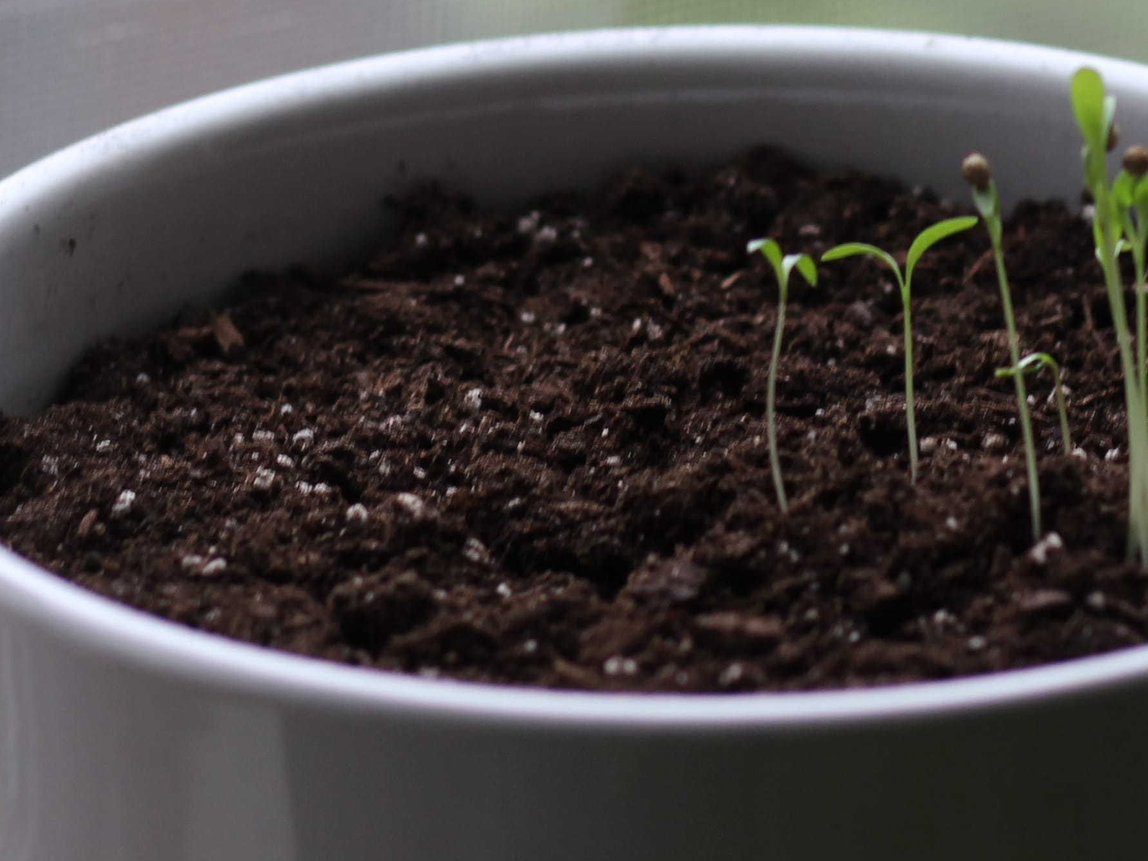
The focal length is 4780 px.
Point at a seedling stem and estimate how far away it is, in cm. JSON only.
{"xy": [1013, 347], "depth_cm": 50.6}
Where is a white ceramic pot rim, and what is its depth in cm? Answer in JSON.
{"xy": [555, 708], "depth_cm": 41.5}
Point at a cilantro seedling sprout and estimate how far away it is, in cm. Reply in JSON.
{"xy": [1128, 320], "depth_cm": 52.3}
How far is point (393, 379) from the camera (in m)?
0.514
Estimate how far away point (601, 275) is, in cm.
53.8
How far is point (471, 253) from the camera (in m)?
0.542
